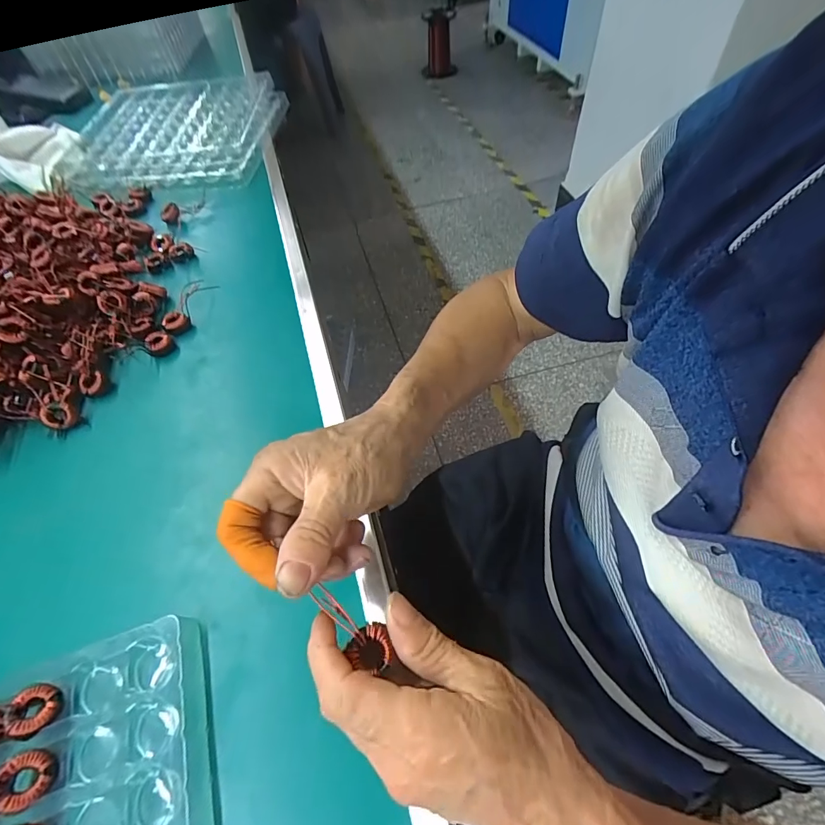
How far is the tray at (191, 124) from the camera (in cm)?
72.4
